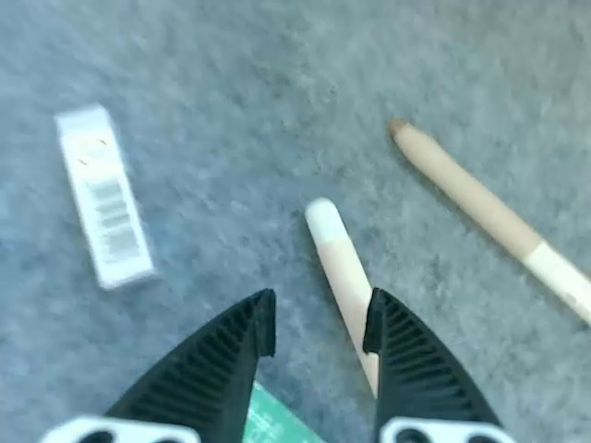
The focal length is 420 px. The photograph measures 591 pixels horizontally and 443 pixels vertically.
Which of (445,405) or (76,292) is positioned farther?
(76,292)

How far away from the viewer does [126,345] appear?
0.124 metres

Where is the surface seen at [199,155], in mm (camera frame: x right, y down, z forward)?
(-37, -23, 141)

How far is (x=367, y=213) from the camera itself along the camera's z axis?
0.140 m

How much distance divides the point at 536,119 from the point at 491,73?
24mm

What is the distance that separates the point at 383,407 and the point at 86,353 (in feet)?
0.292

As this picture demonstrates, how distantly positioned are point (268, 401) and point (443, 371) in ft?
0.180

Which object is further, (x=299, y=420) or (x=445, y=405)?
(x=299, y=420)

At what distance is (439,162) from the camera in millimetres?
140

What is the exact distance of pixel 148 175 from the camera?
0.455ft

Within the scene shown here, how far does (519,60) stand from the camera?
0.529 ft

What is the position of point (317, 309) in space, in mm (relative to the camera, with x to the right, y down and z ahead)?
(3, 28, 131)

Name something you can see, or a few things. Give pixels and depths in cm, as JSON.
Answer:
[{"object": "stick", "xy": [343, 263], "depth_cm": 12.8}]

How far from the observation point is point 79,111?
143 millimetres

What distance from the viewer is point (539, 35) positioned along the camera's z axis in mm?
166

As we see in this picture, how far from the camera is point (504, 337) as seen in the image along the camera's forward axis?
0.134 m

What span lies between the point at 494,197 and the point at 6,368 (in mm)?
159
